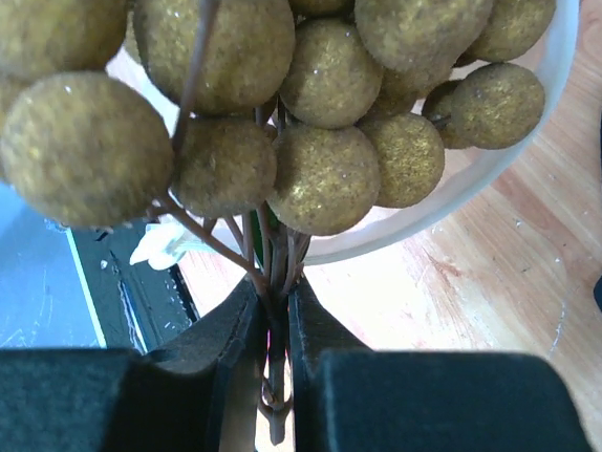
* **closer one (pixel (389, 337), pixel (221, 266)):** pixel (389, 337)
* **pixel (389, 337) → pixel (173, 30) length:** 252 millimetres
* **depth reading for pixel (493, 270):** 254 millimetres
